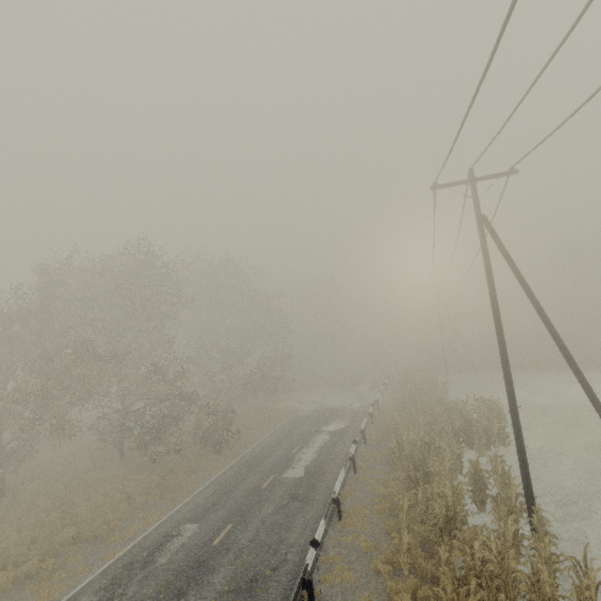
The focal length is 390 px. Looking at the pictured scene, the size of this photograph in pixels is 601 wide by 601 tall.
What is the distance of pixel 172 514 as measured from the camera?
18.1 meters

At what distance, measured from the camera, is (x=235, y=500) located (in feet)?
60.5

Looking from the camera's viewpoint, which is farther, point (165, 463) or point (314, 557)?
point (165, 463)

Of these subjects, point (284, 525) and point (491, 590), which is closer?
point (491, 590)

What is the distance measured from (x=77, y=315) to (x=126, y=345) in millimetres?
4933

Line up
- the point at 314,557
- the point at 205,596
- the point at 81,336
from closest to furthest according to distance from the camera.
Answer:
1. the point at 205,596
2. the point at 314,557
3. the point at 81,336

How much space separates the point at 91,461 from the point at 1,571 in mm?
14851

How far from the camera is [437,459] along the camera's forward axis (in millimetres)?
17594

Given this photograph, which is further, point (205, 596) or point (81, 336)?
point (81, 336)

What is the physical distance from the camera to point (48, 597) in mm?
13234

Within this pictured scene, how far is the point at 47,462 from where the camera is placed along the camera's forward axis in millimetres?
31897

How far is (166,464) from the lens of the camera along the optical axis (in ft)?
84.6

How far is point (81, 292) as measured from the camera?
26.9 m

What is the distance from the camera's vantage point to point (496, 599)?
8956mm

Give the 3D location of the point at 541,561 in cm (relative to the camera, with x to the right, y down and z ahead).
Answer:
(655, 703, 1097)

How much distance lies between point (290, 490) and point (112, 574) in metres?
7.56

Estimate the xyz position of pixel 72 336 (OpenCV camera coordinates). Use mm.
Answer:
(-13901, 2144, 24499)

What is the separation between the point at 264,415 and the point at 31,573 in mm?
22019

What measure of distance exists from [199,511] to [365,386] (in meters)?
32.9

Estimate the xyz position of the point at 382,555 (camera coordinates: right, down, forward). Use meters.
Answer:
(2.55, 7.78, 12.54)

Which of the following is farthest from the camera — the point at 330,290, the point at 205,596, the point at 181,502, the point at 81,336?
the point at 330,290

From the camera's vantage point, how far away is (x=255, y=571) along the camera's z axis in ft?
41.7
